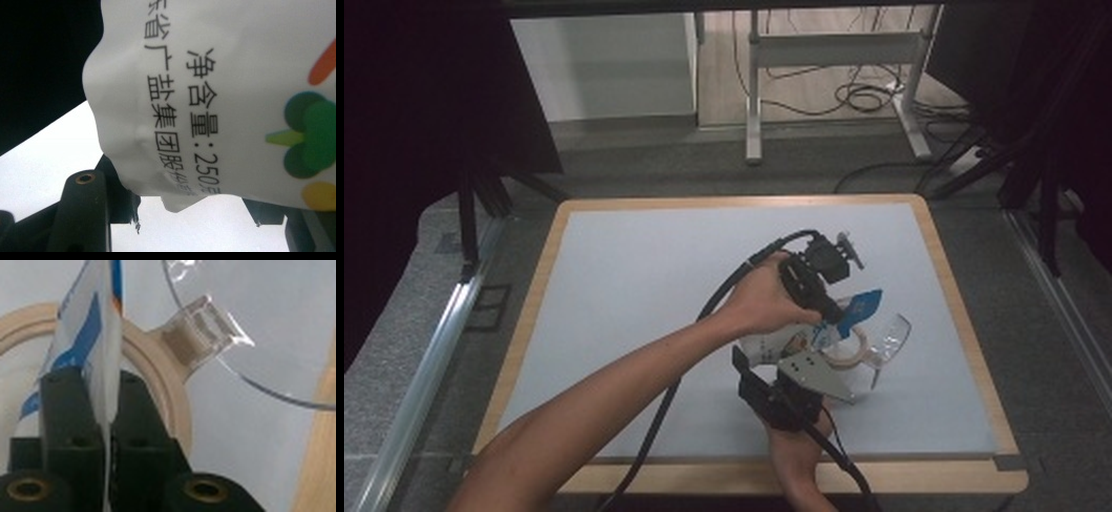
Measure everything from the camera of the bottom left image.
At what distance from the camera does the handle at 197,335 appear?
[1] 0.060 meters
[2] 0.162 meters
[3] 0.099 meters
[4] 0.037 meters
[2]

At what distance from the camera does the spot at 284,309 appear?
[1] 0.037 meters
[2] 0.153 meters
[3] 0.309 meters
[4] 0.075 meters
[3]

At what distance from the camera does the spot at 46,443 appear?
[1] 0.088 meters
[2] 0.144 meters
[1]

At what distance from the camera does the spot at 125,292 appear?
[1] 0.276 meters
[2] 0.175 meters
[1]

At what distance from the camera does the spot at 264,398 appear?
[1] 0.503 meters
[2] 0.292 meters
[2]

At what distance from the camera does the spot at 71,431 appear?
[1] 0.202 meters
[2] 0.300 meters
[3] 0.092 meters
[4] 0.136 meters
[3]

